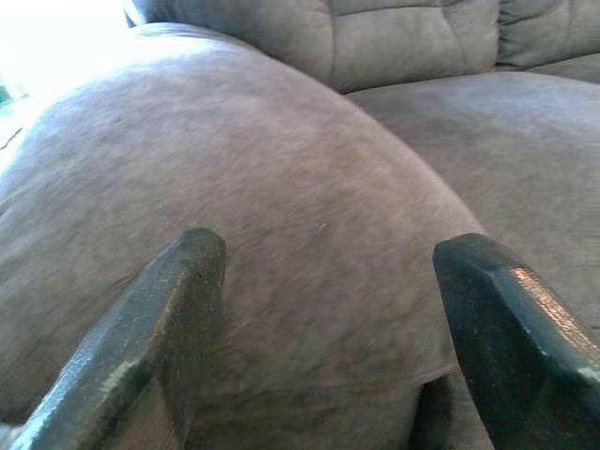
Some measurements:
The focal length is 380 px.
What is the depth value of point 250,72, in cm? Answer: 23.0
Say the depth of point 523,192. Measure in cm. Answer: 34.1
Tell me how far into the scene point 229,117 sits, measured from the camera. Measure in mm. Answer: 169
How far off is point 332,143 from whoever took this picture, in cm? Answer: 17.0
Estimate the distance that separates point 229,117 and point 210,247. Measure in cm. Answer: 9.1
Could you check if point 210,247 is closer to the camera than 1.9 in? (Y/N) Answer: N
